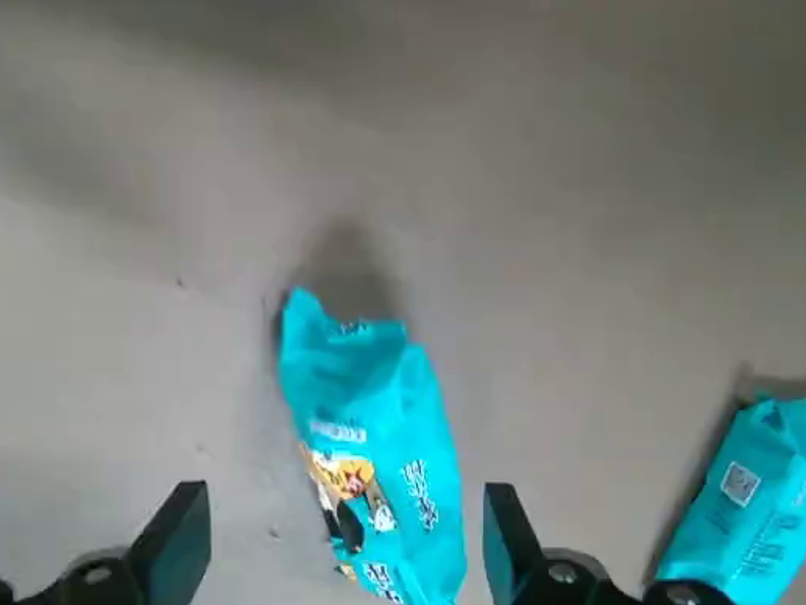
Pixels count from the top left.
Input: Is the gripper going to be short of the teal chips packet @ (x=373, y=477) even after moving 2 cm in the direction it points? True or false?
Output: true
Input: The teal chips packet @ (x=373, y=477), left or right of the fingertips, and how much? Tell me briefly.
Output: 0.6 cm right, approximately.
